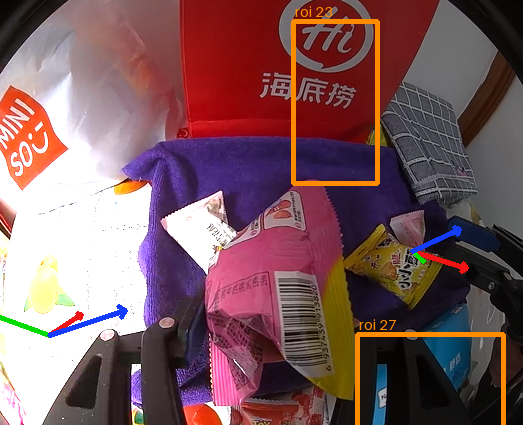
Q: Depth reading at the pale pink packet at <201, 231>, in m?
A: 0.147 m
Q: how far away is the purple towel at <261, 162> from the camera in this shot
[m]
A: 0.211 m
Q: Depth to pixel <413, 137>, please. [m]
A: 0.224 m
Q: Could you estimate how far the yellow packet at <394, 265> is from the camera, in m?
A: 0.146 m
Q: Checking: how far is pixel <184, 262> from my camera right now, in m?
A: 0.145 m
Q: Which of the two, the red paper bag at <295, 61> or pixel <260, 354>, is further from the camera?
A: The red paper bag at <295, 61>
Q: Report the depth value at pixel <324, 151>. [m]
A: 0.221 m
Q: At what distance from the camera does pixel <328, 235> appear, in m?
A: 0.084 m
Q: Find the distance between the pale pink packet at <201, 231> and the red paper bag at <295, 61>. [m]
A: 0.160 m
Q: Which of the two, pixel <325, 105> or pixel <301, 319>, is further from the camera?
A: Pixel <325, 105>
